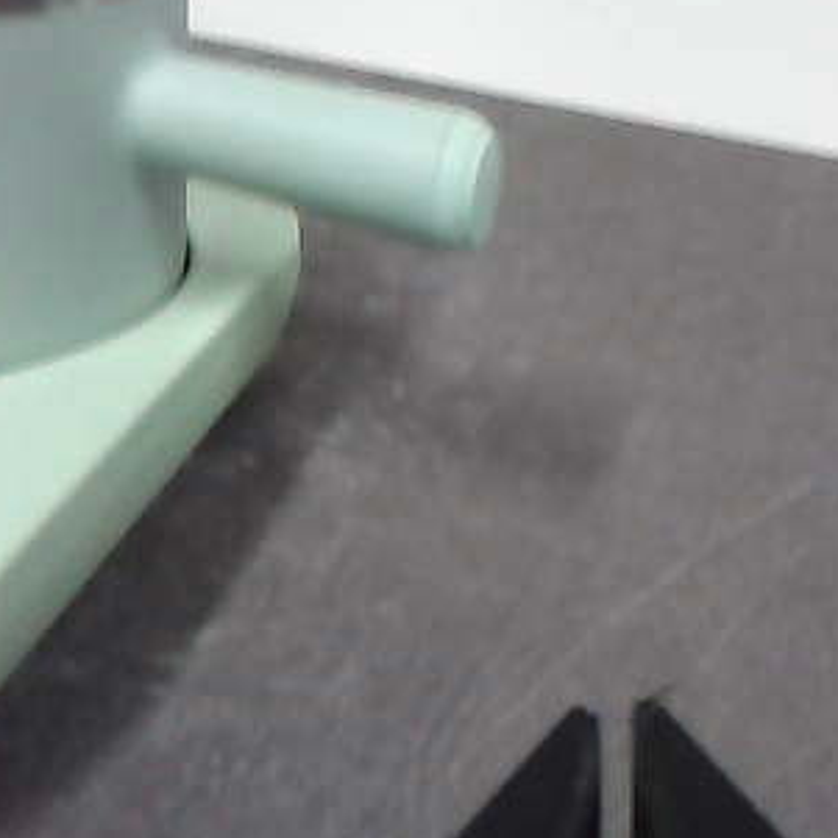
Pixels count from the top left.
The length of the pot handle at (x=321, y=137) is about 86 mm.
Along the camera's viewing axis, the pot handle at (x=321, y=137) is 281 mm out.
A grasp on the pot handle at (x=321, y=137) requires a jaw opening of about 30 mm.
